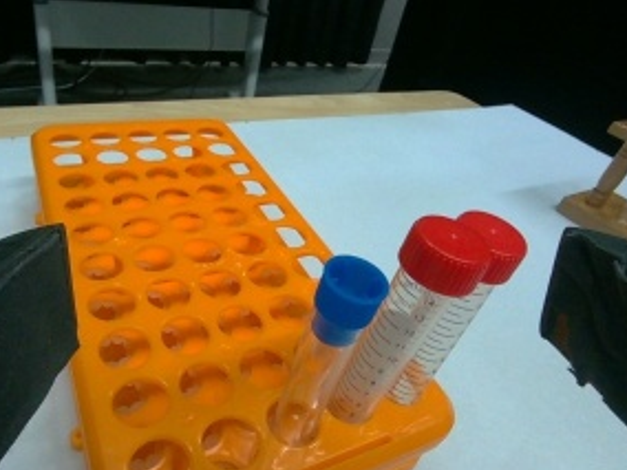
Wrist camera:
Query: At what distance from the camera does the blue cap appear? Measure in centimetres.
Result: ~11.5 cm
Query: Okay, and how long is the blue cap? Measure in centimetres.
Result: ~2.3 cm
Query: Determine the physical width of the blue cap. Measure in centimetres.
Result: ~1.4 cm
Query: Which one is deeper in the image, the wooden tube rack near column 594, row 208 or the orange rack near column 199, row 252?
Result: the wooden tube rack
